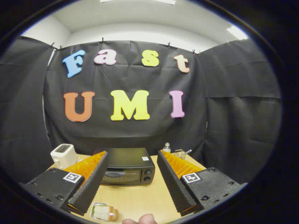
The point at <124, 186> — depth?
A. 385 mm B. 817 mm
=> A.
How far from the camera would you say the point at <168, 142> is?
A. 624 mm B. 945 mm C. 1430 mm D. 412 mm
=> B.
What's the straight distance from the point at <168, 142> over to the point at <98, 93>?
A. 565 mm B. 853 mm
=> B.
